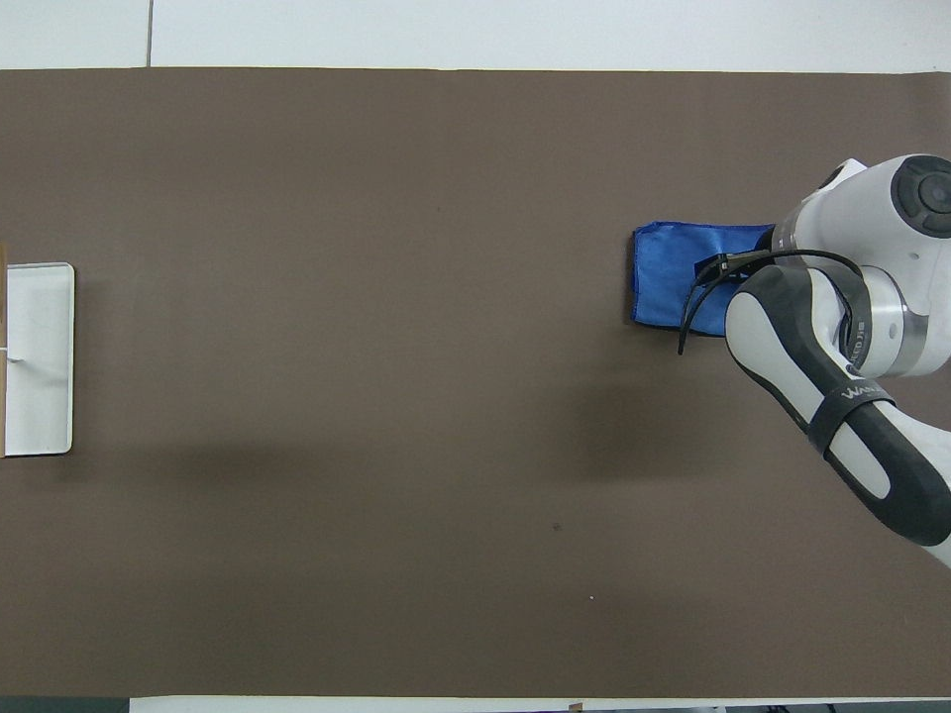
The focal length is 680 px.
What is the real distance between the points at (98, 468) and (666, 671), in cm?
73.3
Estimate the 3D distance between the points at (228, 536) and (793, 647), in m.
0.700
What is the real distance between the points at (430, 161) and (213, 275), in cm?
31.8
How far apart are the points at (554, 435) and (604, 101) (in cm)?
44.0
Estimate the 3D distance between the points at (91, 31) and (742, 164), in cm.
88.2
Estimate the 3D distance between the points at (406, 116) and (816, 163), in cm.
53.7
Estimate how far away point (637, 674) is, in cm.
81.5
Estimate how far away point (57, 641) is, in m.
0.813
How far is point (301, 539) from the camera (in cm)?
83.6
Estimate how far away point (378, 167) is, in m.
0.885
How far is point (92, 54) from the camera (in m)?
0.904
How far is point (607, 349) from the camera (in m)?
0.852
